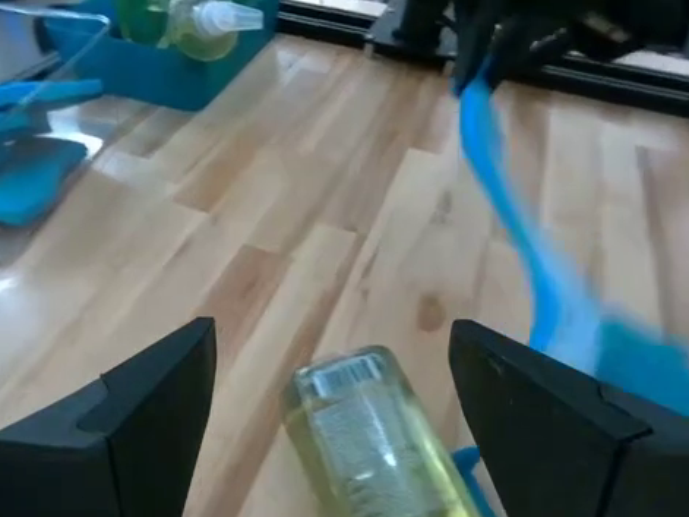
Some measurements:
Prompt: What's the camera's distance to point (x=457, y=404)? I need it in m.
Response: around 0.308 metres

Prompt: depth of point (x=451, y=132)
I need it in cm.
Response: around 54.6 centimetres

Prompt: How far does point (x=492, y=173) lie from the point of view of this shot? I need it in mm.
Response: around 286 millimetres

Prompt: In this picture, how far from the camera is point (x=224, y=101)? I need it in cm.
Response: around 53.8 centimetres

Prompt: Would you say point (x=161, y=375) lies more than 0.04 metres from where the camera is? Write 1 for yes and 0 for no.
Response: 1

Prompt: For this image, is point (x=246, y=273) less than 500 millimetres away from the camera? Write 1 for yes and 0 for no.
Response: 1

